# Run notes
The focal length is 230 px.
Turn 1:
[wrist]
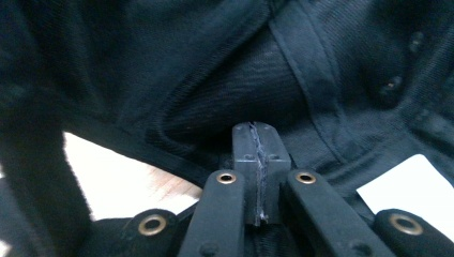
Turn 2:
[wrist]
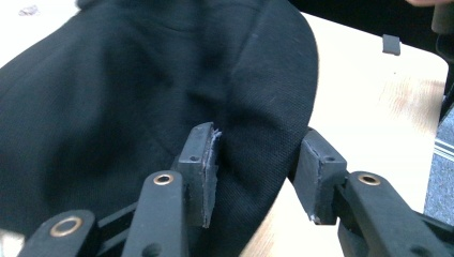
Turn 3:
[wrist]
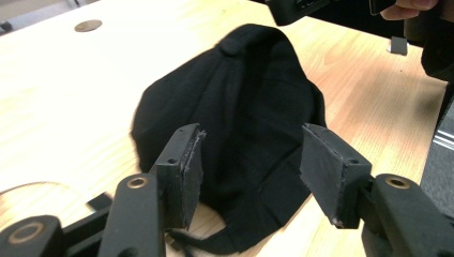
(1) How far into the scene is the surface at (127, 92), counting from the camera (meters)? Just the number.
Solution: 0.283
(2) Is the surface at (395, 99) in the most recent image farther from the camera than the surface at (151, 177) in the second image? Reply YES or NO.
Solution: YES
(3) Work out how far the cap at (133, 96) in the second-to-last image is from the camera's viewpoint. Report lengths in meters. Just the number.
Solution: 0.144
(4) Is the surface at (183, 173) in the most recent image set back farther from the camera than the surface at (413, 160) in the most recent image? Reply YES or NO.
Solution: NO
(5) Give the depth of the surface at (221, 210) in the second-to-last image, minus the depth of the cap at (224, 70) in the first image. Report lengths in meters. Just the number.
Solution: -0.030
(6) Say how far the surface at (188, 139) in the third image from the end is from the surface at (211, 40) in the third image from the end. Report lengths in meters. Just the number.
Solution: 0.046
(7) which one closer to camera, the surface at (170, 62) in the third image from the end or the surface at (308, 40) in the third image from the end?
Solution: surface at (170, 62) in the third image from the end
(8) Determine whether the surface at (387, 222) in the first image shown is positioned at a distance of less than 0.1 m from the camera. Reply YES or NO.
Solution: YES
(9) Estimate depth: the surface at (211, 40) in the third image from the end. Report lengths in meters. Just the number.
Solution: 0.093
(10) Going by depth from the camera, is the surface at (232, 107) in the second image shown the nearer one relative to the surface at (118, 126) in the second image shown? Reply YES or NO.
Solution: YES
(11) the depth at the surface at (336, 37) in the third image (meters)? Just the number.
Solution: 0.350
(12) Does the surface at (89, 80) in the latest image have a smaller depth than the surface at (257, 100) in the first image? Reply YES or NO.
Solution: NO
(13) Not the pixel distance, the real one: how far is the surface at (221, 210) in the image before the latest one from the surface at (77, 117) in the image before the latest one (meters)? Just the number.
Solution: 0.092
